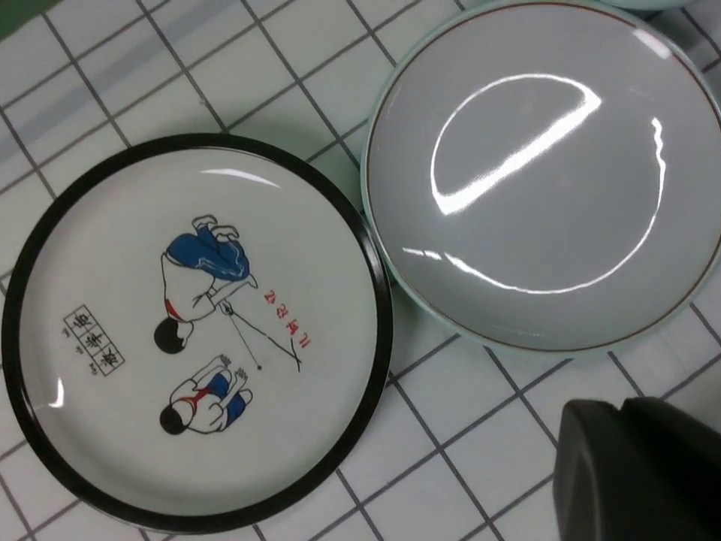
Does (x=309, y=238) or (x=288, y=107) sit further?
(x=288, y=107)

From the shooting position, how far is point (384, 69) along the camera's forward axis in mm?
364

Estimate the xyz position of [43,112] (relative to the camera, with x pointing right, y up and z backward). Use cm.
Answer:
(-17.0, 8.5, -36.4)

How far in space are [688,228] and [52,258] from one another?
1.023ft

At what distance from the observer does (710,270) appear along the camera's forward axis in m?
0.32

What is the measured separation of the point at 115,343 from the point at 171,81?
143 mm

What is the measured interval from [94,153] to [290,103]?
4.22 inches

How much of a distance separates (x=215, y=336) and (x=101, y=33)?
0.588 feet

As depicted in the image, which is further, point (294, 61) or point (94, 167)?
point (294, 61)

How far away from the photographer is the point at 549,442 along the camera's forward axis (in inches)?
12.97

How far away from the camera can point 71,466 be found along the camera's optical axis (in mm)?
313

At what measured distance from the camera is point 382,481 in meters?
0.33

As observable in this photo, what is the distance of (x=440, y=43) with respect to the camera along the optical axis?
0.34 metres

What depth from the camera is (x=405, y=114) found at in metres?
0.34

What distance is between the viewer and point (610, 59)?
1.151 ft

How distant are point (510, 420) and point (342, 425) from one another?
8.3 centimetres

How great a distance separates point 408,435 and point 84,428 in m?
0.16

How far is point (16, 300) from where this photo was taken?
1.071 feet

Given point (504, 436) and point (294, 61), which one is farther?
point (294, 61)

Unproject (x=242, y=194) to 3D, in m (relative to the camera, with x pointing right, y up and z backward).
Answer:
(-0.060, 0.038, -0.343)

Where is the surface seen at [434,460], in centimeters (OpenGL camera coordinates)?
(3.6, -9.3, -32.9)
